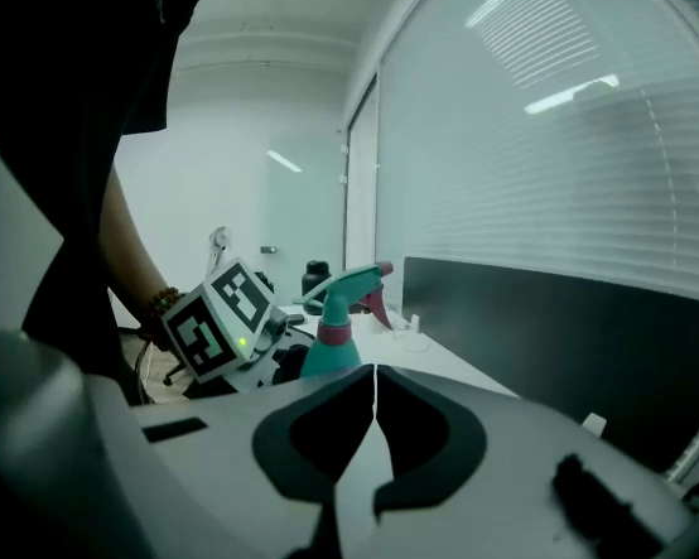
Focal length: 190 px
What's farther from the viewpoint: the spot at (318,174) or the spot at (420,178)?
The farther one is the spot at (318,174).
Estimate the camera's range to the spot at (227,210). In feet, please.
Its depth is about 5.8 feet.
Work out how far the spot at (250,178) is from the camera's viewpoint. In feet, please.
About 5.7 feet.
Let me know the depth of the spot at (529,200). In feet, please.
It's about 0.9 feet away.
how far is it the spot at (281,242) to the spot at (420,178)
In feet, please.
Estimated: 5.3 feet.
